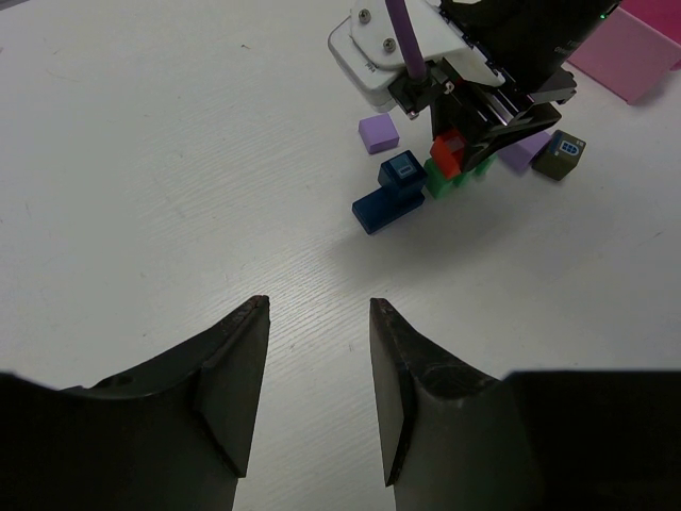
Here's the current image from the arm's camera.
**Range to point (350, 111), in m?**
Somewhere near 0.416 m.

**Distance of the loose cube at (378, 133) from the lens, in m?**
About 0.392 m from the camera.

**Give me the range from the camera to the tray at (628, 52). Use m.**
Somewhere near 0.388 m.

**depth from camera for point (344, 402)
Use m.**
About 0.333 m.

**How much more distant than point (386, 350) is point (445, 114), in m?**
Something like 0.198 m.

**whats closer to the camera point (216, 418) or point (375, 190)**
Point (216, 418) is closest.

